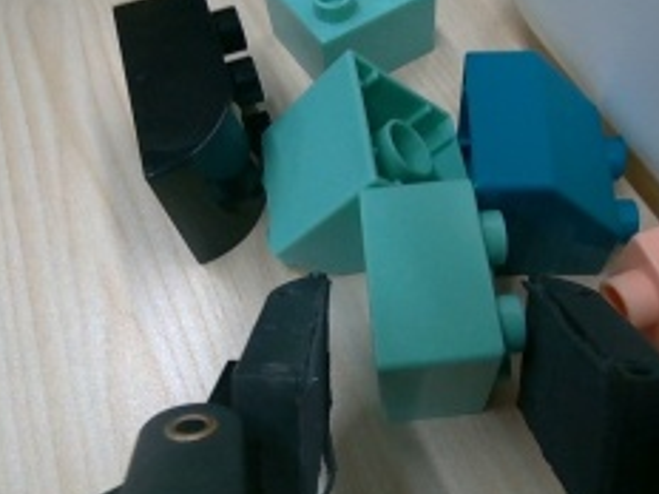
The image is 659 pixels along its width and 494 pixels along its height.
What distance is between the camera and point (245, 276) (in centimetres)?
13.5

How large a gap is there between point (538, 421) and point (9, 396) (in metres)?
0.103

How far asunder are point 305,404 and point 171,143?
6.0 cm

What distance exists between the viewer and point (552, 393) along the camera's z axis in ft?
0.255

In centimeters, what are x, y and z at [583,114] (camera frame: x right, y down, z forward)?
(5.0, -2.6, 12.0)

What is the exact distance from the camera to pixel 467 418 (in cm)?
11.3

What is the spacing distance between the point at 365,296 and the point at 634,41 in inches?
2.79

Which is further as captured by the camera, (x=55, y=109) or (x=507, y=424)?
(x=55, y=109)

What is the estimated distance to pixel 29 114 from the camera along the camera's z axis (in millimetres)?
166

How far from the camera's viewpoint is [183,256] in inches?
5.48

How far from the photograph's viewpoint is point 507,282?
112 millimetres

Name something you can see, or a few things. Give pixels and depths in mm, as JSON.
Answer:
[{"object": "black brick", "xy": [186, 114], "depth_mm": 117}, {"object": "dark blue brick", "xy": [532, 157], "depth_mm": 105}, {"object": "teal slope brick", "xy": [322, 183], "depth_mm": 115}, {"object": "light teal square brick", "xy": [350, 1], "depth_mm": 142}]

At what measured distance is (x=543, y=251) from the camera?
0.118 metres

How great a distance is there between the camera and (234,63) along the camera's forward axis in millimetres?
130

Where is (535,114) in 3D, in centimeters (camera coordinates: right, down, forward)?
(3.7, -2.3, 10.9)

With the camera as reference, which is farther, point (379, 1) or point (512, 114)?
point (379, 1)

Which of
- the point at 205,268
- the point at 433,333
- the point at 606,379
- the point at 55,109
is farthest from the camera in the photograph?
the point at 55,109

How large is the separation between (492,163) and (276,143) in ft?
0.150
